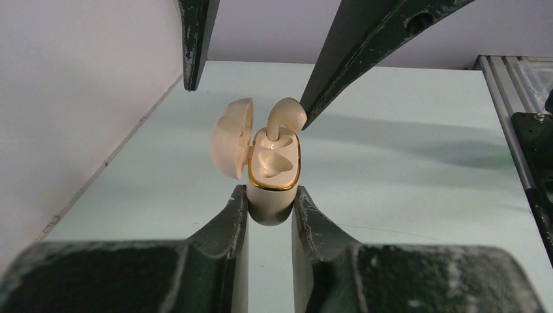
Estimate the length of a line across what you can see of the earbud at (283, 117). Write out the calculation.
Real size ≈ 1.8 cm
Edge pixels: (267, 124), (303, 110)
Size in pixels = √((303 - 267)² + (124 - 110)²) = 39 px
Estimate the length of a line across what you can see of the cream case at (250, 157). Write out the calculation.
Real size ≈ 3.8 cm
Edge pixels: (210, 153), (300, 164)
Size in pixels = √((300 - 210)² + (164 - 153)²) = 91 px
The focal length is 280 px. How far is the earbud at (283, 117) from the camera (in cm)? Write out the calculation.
Depth = focal length × real size / size in pixels = 280 × 1.8 / 39 = 12.9 cm
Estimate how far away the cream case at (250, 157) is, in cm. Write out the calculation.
Depth = focal length × real size / size in pixels = 280 × 3.8 / 91 = 11.7 cm
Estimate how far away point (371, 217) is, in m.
0.41
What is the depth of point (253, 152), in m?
0.12
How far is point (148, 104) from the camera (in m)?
0.66
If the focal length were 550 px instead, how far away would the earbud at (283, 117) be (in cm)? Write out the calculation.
Depth = focal length × real size / size in pixels = 550 × 1.8 / 39 = 25.4 cm
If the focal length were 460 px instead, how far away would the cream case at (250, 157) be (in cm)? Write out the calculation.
Depth = focal length × real size / size in pixels = 460 × 3.8 / 91 = 19.2 cm
